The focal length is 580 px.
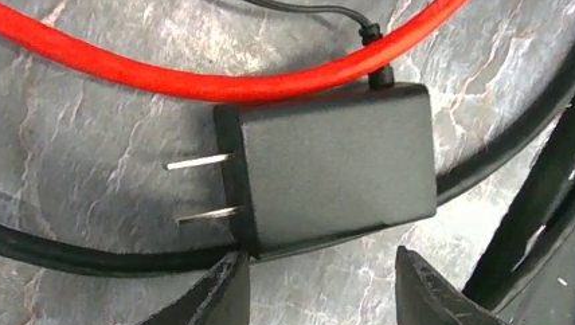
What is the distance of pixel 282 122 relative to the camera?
13.2cm

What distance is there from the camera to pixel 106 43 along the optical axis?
139 millimetres

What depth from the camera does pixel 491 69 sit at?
0.579ft

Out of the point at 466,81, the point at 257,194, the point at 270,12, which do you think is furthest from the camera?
the point at 466,81

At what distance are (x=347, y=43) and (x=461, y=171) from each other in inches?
2.10

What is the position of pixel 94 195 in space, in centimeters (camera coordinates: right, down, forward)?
(-4.6, 0.8, 14.2)

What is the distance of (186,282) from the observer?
6.02 inches

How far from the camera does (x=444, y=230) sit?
179mm

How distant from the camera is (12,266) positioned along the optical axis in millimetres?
138

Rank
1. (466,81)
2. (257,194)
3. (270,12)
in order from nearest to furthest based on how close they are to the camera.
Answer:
1. (257,194)
2. (270,12)
3. (466,81)

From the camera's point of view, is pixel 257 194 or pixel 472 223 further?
pixel 472 223

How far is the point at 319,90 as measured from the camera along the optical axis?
140mm

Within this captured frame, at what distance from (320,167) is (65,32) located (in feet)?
0.212

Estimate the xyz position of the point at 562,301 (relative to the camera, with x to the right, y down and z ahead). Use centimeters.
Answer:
(9.8, 5.0, 19.9)

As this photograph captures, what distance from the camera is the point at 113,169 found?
0.143 meters

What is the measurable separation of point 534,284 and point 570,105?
0.205 ft

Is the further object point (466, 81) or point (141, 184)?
point (466, 81)

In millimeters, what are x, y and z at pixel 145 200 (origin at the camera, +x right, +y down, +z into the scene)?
(-35, 10, 146)

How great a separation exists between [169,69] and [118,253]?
0.154 ft

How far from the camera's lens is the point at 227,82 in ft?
0.450

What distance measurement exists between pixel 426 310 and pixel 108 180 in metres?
0.082

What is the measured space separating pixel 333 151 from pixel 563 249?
109 mm

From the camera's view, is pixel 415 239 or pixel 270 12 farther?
pixel 415 239
